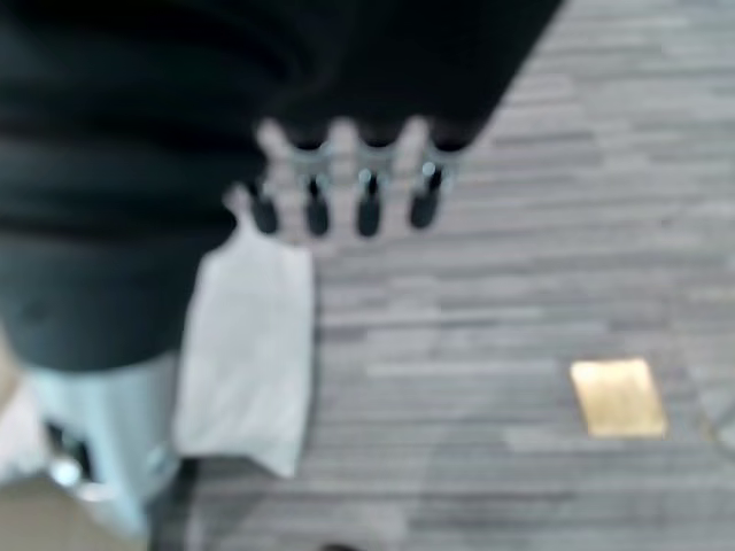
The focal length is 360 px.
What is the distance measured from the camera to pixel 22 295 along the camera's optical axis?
122mm

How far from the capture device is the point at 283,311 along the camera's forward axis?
24.27 inches

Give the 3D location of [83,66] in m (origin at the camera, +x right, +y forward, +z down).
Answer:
(-0.054, 0.074, -0.046)

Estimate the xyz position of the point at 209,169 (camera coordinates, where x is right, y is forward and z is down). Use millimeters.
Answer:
(-39, 101, -34)

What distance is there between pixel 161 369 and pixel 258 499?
1.501 feet

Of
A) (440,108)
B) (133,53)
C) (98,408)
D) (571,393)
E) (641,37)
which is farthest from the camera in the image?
(641,37)

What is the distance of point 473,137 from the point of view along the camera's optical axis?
0.102 m

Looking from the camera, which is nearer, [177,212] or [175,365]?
[177,212]

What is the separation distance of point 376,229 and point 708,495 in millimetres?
635

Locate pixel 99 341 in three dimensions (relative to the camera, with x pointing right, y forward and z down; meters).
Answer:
(-0.096, 0.139, 0.019)

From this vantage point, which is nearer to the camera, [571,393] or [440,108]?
[440,108]

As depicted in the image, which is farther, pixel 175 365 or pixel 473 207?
pixel 473 207

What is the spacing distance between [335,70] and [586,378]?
2.023 feet

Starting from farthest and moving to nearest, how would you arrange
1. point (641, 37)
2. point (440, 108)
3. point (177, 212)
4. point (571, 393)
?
1. point (641, 37)
2. point (571, 393)
3. point (177, 212)
4. point (440, 108)

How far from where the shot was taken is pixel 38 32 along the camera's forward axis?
67 millimetres

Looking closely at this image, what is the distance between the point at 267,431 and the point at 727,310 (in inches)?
29.11

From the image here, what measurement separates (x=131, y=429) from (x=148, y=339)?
8.8 centimetres

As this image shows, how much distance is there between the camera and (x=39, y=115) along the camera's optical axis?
0.081 metres

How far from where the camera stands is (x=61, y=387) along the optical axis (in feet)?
0.590

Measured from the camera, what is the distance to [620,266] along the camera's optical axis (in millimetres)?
620

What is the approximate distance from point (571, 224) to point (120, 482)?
0.746 m

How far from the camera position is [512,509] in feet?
1.643

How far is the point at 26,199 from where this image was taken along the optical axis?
9.8 centimetres
